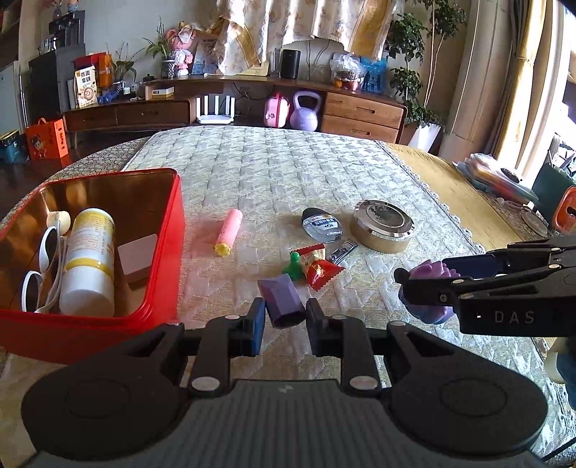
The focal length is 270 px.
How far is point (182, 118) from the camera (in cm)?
153.2
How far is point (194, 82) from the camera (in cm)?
150.0
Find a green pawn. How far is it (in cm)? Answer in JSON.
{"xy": [293, 264], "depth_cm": 24.0}
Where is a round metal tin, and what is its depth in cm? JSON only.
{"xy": [383, 224], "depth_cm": 28.1}
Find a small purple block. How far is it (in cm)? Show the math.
Pixel: (281, 298)
Opposite edges: (273, 277), (292, 326)
Apparent size = √((292 − 273)² + (326 − 277)²) = 53 px
Actual size ≈ 3.1 cm
Depth = focal length × actual size / apparent size = 270 × 3.1 / 53 = 15.8 cm
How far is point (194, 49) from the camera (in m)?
1.478
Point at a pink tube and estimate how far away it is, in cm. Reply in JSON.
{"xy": [228, 230], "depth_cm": 26.0}
